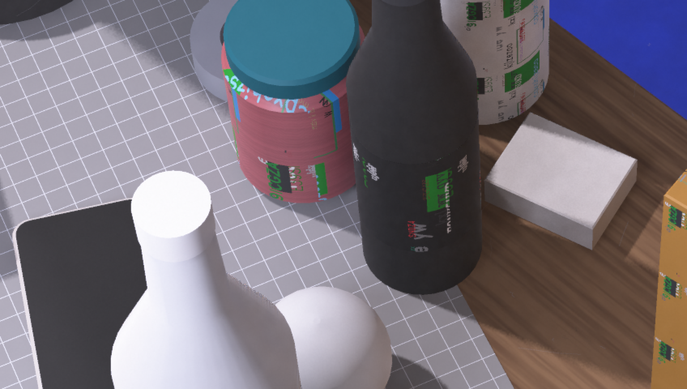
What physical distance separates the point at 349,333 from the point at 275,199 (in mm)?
139

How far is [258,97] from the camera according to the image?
4.260 feet

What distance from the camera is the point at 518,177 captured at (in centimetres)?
134.6

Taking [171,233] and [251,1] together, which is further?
[251,1]

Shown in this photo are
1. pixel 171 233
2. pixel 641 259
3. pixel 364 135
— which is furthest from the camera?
pixel 641 259

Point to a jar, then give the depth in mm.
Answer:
(292, 95), 1289 mm

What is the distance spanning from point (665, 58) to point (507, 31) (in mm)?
1170

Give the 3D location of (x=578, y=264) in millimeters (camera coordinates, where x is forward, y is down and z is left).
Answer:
(1340, 35, -117)

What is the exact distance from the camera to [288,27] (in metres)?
1.299

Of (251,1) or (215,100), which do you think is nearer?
(251,1)

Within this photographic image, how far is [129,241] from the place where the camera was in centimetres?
135.3

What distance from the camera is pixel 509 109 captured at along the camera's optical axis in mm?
1375

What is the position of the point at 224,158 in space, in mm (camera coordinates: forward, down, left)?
(1387, -18, 61)

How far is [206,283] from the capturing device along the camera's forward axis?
3.400ft

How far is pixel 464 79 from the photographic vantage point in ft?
4.005

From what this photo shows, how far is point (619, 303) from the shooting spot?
1326 mm

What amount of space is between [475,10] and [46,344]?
265 millimetres

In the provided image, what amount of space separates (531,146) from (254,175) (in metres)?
0.139
